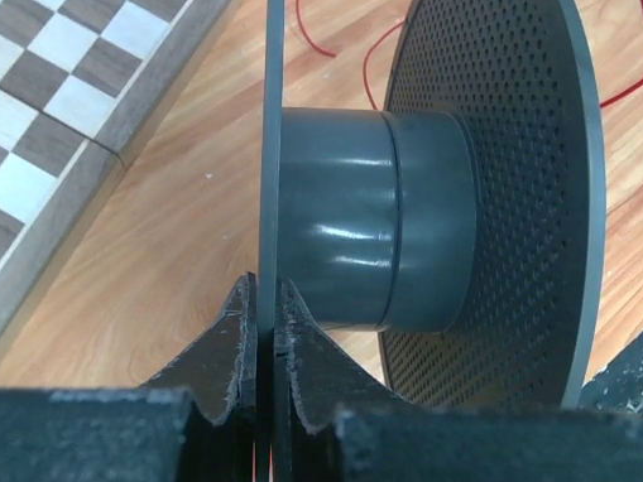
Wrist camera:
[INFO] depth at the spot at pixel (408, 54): 21.1 centimeters
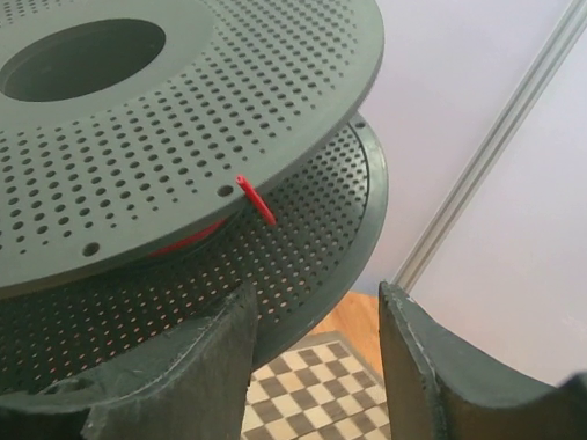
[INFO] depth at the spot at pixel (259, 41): 15.5 centimeters
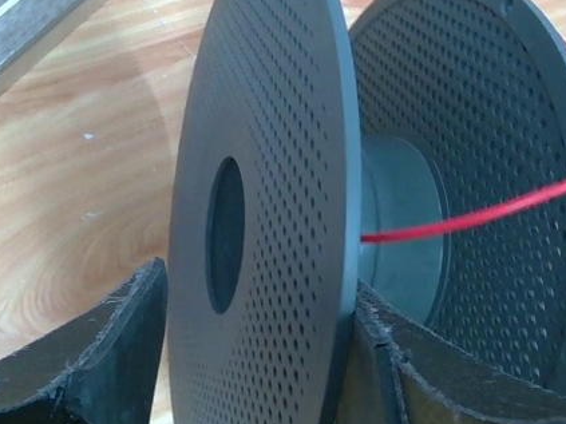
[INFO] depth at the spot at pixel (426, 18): 21.3 centimeters
